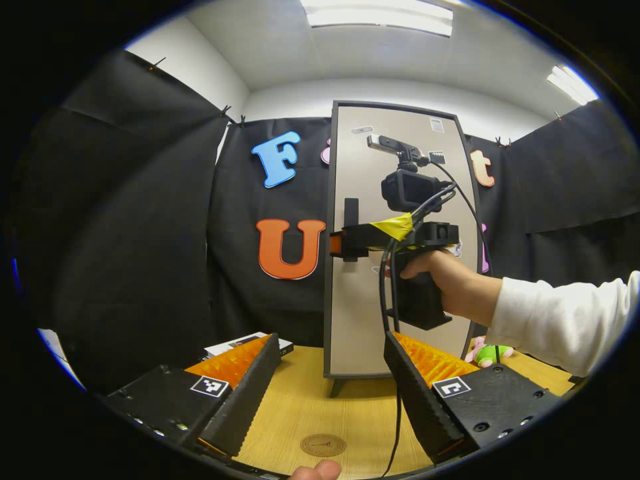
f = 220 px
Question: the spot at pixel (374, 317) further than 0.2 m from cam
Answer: Yes.

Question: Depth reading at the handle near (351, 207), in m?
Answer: 0.440 m.

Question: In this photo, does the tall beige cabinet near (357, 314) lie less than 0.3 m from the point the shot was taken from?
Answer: No.

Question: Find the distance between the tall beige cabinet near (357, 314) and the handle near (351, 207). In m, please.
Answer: 0.262 m.

